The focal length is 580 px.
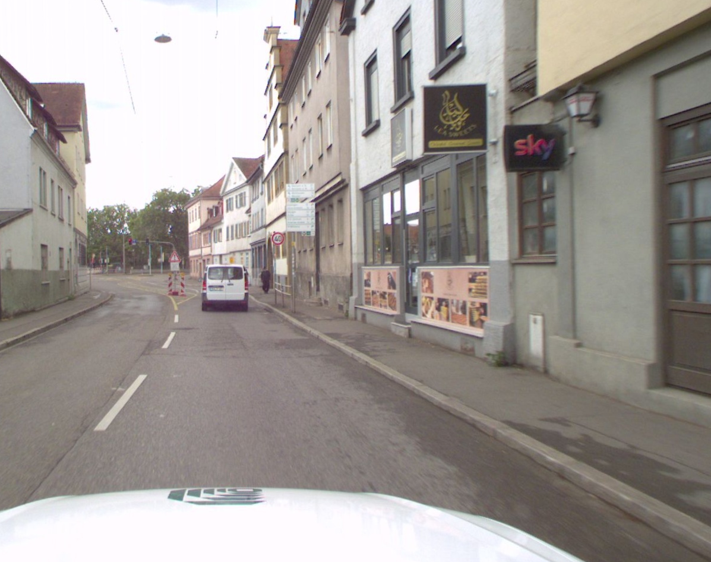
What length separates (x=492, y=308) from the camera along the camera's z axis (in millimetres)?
9556

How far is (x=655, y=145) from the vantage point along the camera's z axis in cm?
664

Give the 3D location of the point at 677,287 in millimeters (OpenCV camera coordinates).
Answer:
(3023, 62, 6706)

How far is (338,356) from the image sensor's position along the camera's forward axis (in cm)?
1102

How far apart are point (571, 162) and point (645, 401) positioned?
281 centimetres

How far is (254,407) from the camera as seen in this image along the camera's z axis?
6602 mm

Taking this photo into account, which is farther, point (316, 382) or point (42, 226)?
point (42, 226)

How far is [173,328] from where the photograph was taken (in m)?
15.4

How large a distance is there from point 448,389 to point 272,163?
31602mm

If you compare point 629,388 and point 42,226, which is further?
point 42,226

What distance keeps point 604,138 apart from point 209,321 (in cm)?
1314

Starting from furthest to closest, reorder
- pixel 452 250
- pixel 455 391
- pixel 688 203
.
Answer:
1. pixel 452 250
2. pixel 455 391
3. pixel 688 203

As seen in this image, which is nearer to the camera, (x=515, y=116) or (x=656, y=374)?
(x=656, y=374)

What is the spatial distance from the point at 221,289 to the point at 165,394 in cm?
1481

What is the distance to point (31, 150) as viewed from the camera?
20.1 meters

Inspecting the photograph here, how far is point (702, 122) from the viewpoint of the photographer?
243 inches

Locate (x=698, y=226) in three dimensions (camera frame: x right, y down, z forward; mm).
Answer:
(2977, -500, 6235)

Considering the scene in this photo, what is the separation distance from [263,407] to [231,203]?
5811 cm

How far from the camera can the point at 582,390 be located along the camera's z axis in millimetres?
7439

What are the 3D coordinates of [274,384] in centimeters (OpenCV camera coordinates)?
(-118, 142, 802)

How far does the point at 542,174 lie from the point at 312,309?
1404cm

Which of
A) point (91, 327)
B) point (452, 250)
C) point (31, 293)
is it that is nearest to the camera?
point (452, 250)

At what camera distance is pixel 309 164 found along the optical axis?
23.4m
